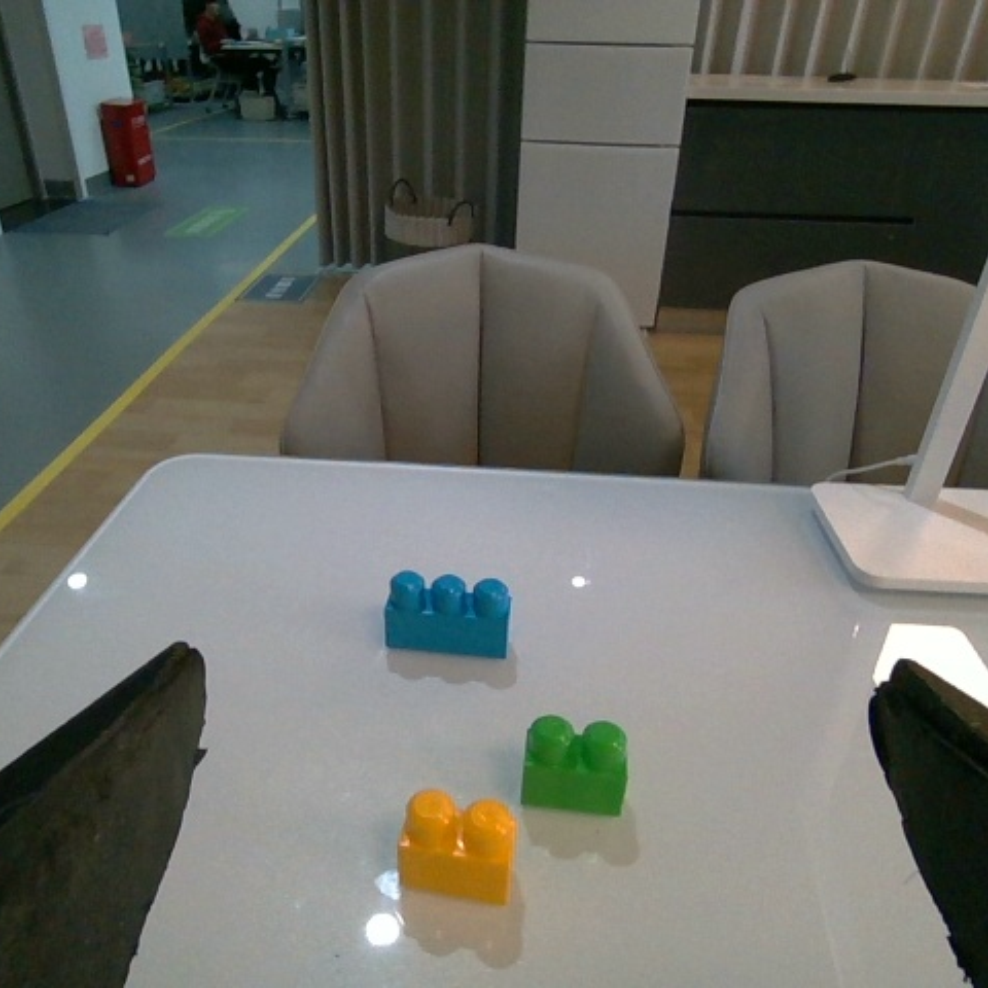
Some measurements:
The gap between the jaw tips and the block @ <455, 853> is about 38.4 cm.
